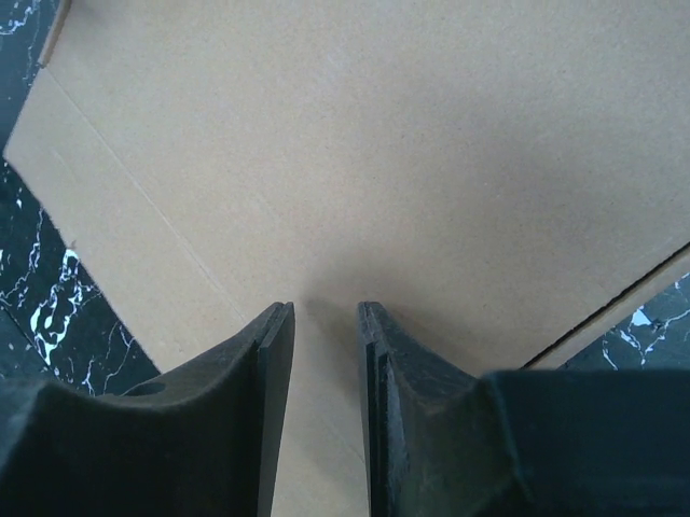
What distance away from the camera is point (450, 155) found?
0.134 metres

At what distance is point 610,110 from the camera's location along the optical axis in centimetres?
11.4

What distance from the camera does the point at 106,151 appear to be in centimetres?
20.2

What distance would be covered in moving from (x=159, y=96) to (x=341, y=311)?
0.123 m

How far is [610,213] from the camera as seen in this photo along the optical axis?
0.385 feet

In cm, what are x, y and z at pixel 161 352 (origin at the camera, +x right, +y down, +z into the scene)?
(-8.9, 4.4, 20.3)

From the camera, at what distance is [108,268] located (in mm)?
213

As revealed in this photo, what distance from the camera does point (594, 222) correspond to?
0.391 ft

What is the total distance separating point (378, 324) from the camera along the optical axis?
0.116 metres

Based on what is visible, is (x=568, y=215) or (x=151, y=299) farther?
(x=151, y=299)

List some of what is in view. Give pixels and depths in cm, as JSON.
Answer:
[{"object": "lid", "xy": [378, 140], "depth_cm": 14.3}]

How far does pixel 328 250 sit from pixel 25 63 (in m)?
0.319

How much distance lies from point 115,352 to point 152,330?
14.1cm

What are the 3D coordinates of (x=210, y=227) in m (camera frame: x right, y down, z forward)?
(-0.057, -0.015, 0.180)

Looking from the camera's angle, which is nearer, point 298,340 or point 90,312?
point 298,340

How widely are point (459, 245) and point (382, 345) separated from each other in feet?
0.175

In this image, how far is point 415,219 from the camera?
14.2 centimetres

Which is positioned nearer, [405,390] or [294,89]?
[405,390]
